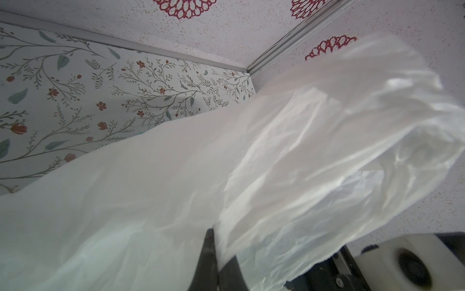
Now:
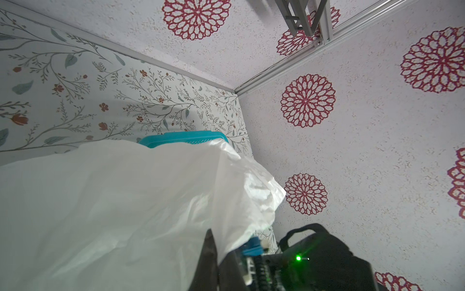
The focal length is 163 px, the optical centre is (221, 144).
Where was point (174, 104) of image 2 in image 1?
[177, 93]
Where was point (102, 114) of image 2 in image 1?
[100, 113]
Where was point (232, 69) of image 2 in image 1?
[240, 46]
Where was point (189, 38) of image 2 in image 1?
[185, 16]
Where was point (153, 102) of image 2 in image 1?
[154, 94]
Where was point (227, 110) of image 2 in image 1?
[237, 93]
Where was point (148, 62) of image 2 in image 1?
[145, 51]
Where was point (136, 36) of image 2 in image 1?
[129, 24]
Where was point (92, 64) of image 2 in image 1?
[85, 62]
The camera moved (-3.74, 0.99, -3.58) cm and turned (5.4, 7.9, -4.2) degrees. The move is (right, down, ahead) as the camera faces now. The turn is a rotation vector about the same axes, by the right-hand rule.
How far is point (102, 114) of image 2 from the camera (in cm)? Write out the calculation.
Match in image 1: (100, 113)
Lens distortion: small
With the camera's turn undone = (100, 113) rotated by (-5.4, -7.9, 4.2) degrees = (66, 115)
Parallax in x = 66 - 102 = -36 px
Pixels from centre = 66 - 221 = -155 px
Depth = (focal length * move right - pixels from centre * move ahead) / parallax = (163 * (-3.74) - (-155) * (-3.58)) / (-36) = (-609.62 - 554.9) / (-36) = -1164.52 / (-36) = 32.3 cm
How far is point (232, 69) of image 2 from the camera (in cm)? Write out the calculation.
Match in image 1: (240, 46)
Lens distortion: small, but non-square pixels can throw off triangulation
Depth ~ 67.4 cm
